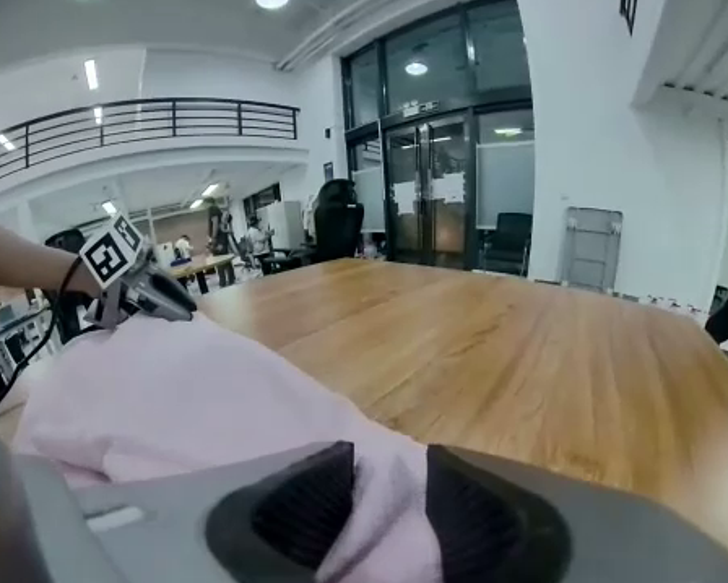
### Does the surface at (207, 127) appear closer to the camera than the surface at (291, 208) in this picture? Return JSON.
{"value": true}

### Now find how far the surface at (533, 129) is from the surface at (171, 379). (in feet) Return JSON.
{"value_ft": 13.6}

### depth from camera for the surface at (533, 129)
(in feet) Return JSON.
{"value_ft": 8.5}

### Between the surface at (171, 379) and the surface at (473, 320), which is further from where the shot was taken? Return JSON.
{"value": "surface at (473, 320)"}

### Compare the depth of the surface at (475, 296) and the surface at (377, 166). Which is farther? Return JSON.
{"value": "surface at (377, 166)"}

